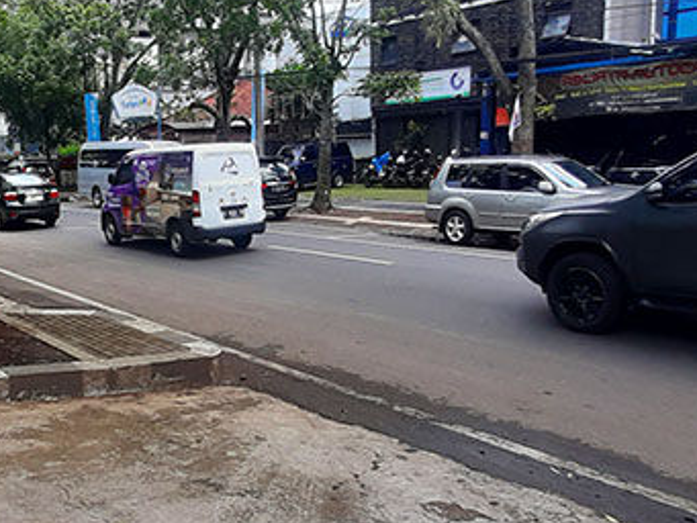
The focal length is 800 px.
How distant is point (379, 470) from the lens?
14.7 ft

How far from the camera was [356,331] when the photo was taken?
8165 millimetres

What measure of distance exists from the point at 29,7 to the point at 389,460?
31.3m

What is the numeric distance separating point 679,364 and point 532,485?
3120mm

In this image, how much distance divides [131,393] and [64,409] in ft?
2.17

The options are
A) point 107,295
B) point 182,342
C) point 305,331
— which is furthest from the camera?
point 107,295

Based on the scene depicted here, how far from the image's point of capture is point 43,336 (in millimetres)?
6860

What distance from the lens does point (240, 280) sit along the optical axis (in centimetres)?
1126

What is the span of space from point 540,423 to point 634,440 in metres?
0.55

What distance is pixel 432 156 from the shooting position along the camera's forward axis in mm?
32726

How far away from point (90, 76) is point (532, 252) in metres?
31.5

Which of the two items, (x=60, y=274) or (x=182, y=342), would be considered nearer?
(x=182, y=342)

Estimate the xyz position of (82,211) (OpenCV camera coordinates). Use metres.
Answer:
(-9.47, -1.77, 27.07)

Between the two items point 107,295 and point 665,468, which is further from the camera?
point 107,295

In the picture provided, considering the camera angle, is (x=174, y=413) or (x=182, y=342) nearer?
(x=174, y=413)

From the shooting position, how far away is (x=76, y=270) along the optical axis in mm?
12554

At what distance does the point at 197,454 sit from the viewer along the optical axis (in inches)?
176

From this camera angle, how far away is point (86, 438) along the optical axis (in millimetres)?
4594

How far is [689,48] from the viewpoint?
21599 mm

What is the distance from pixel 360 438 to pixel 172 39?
776 inches

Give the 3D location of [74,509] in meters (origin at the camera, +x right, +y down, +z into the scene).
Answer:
(-1.29, 1.16, 3.58)

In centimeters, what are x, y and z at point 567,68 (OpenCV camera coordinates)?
(590, -549, 2438)

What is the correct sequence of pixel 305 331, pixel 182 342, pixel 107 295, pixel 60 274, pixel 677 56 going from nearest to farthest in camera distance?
pixel 182 342 → pixel 305 331 → pixel 107 295 → pixel 60 274 → pixel 677 56
